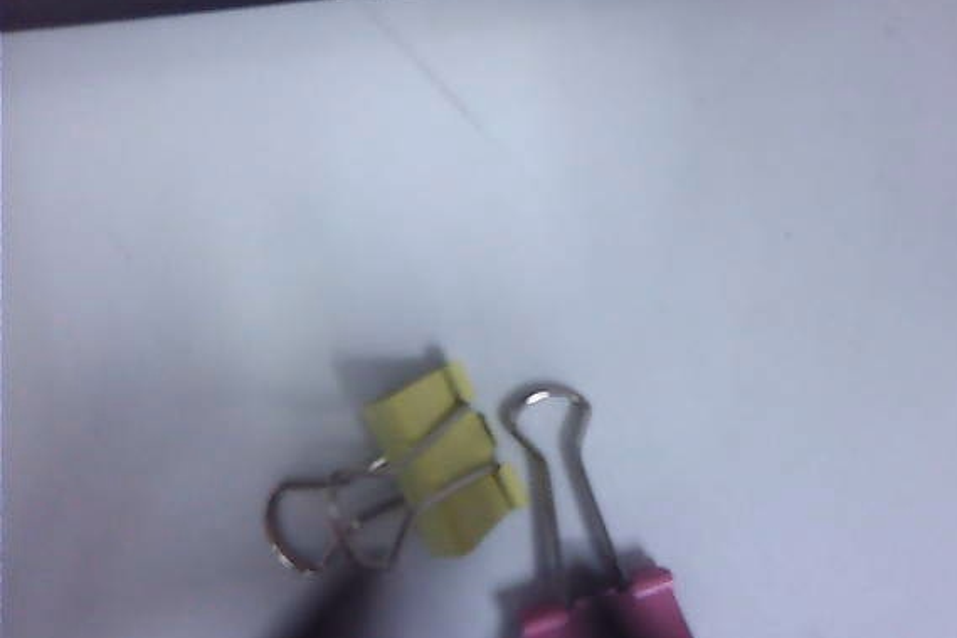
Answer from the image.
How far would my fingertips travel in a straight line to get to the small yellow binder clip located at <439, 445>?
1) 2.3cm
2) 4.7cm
1

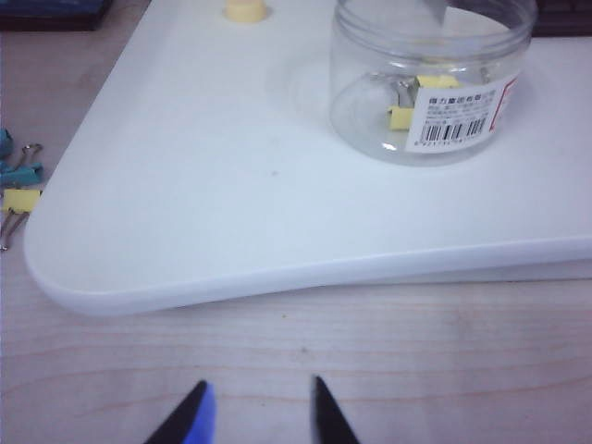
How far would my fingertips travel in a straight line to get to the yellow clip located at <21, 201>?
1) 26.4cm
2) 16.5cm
1

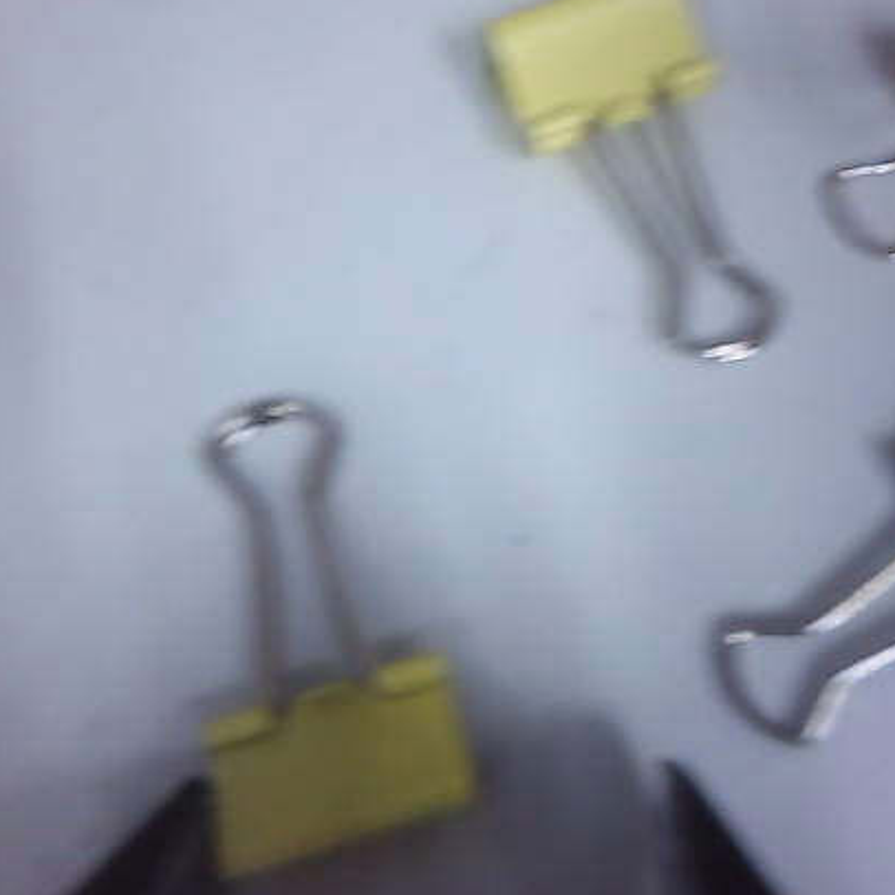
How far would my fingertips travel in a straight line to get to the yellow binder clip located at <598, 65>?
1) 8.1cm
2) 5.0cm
1

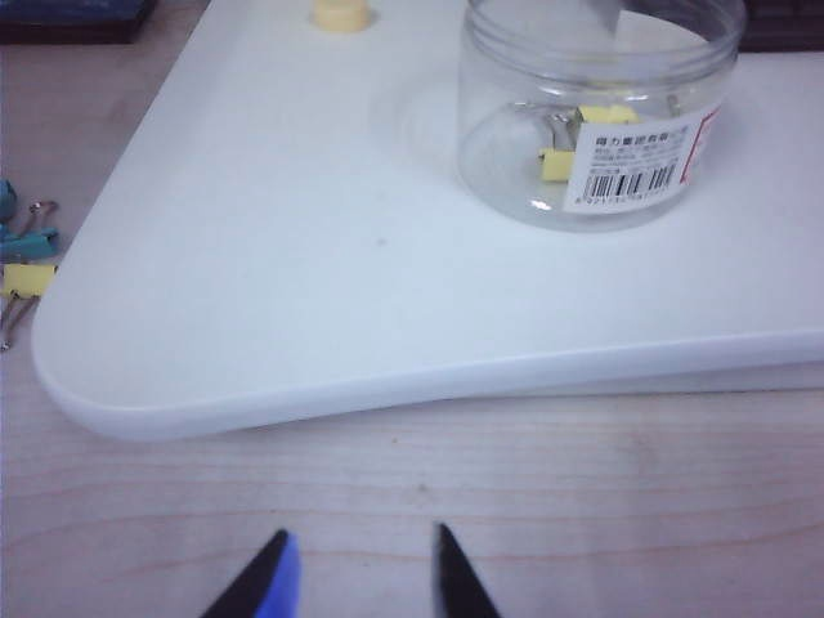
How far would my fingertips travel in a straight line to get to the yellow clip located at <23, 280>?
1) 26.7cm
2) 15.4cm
1

